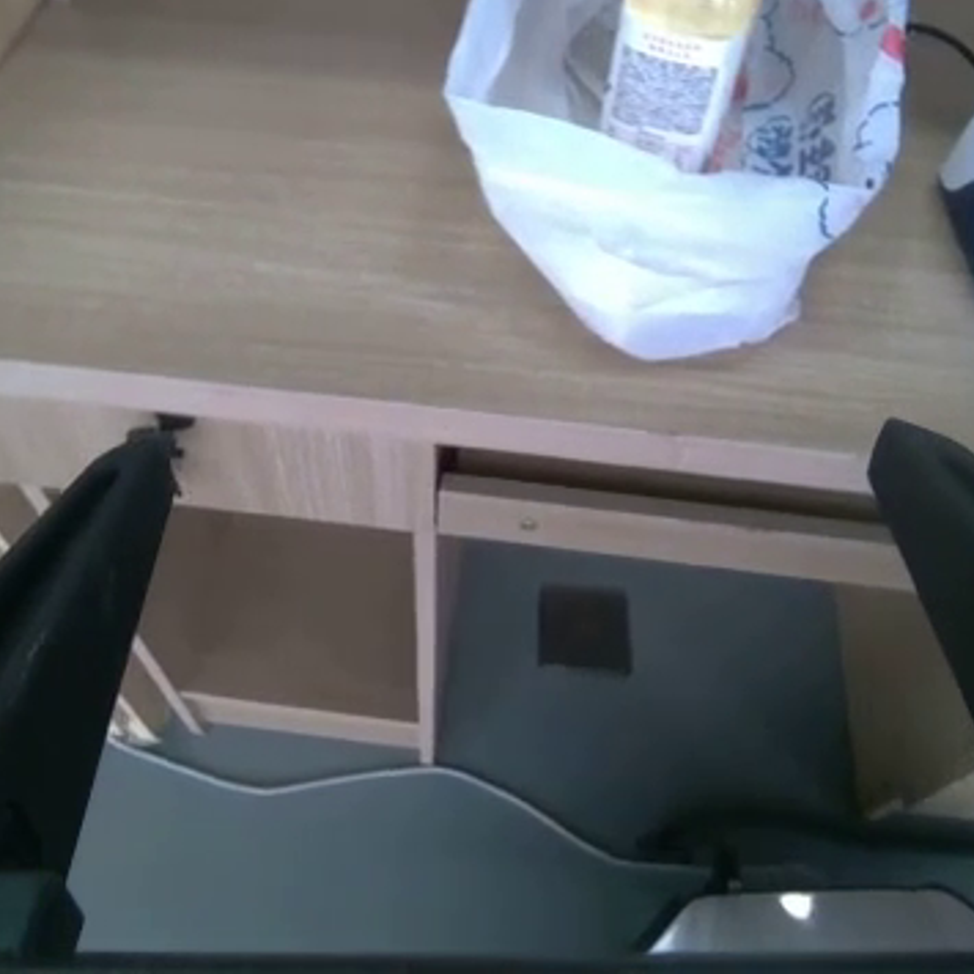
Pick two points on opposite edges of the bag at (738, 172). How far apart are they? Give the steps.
True size ≈ 19.1 cm
Opposite edges: (478, 172), (887, 172)
Size in the image = 887 − 478 = 409 px
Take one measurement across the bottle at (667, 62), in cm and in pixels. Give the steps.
True size ≈ 5.7 cm
Opposite edges: (615, 48), (734, 82)
Size in the image = √((734 − 615)² + (82 − 48)²) = 124 px
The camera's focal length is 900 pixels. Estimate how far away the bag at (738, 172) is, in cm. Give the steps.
Distance = focal length × true size ÷ size in the image = 900 × 19.1 ÷ 409 = 42.0 cm
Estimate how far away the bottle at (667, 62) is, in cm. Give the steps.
Distance = focal length × true size ÷ size in the image = 900 × 5.7 ÷ 124 = 41.4 cm
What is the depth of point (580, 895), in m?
0.94
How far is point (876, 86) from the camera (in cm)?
44.5
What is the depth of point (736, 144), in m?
0.53
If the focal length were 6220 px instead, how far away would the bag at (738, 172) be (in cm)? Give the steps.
Distance = focal length × true size ÷ size in the image = 6220 × 19.1 ÷ 409 = 290.5 cm
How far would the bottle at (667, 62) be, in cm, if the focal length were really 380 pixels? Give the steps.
Distance = focal length × true size ÷ size in the image = 380 × 5.7 ÷ 124 = 17.5 cm
